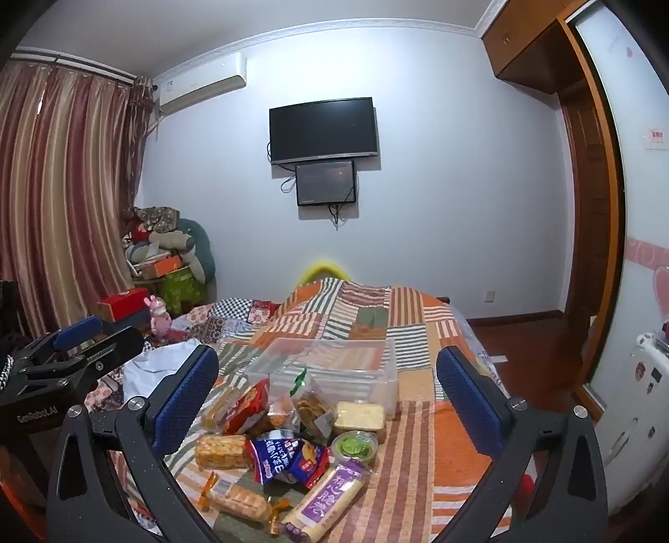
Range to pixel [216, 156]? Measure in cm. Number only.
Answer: 169.7
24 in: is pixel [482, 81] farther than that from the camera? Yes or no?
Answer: Yes.
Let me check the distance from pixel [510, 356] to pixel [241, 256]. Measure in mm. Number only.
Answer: 2026
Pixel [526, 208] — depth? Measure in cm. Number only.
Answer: 145.1
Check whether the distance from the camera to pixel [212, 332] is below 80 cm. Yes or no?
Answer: No.
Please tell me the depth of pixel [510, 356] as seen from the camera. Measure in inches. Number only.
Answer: 51.7
